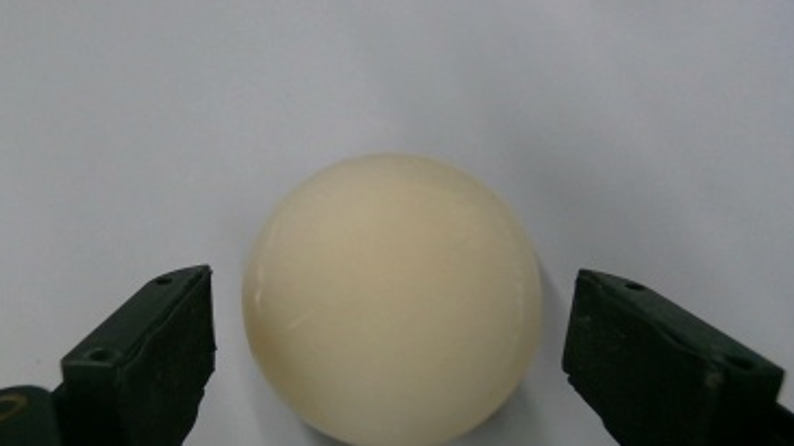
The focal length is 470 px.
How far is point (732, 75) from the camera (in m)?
0.135
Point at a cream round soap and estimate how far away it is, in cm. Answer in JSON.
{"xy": [392, 301], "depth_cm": 10.0}
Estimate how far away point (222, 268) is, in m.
0.139
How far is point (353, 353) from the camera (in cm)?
9.9
